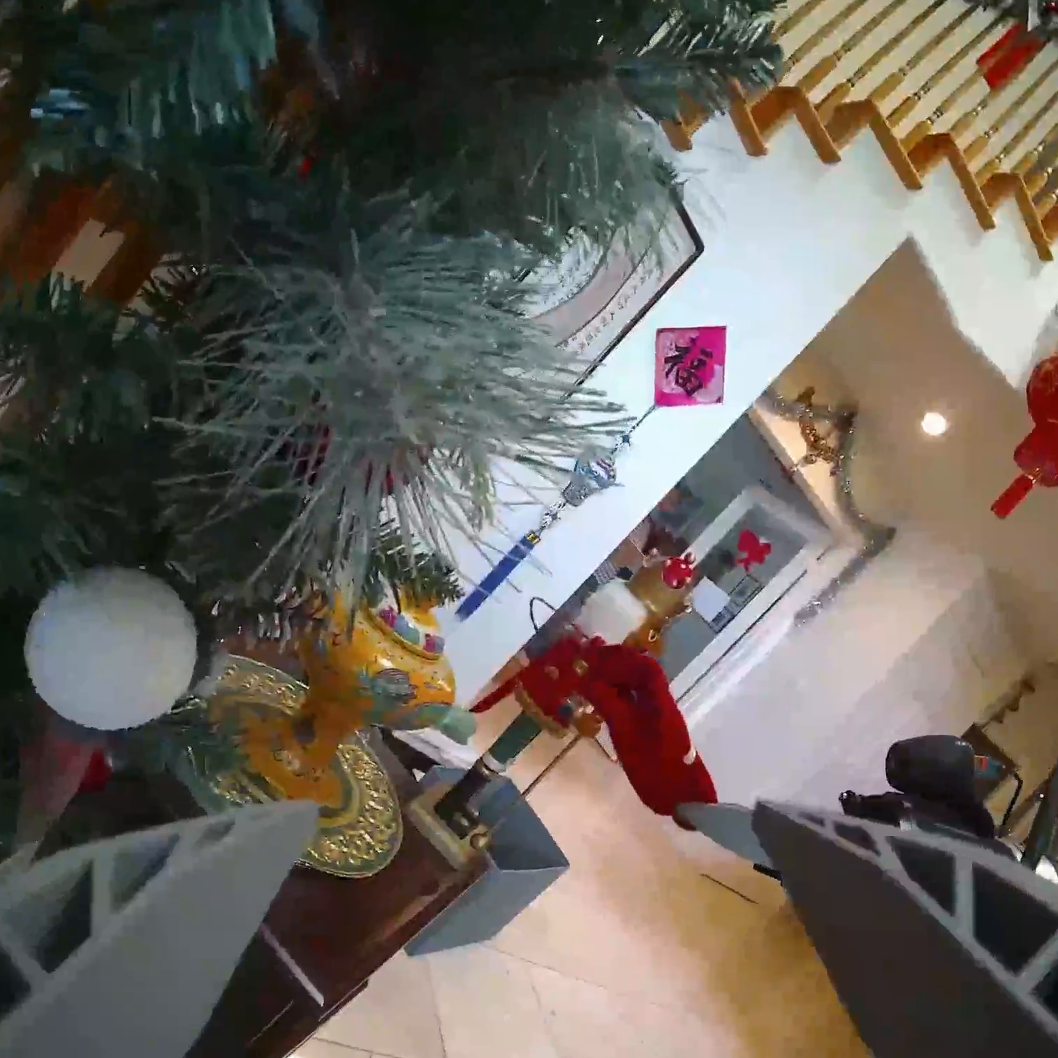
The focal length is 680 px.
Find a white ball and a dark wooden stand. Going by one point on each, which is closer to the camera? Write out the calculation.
White ball: pixel (111, 635), depth ≈ 25.2 cm
Dark wooden stand: pixel (328, 934), depth ≈ 47.0 cm
Compare the depths: 25.2 < 47.0
Closer to the camera: white ball
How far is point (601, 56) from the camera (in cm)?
16.9
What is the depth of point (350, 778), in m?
0.644
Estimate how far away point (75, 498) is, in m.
0.213
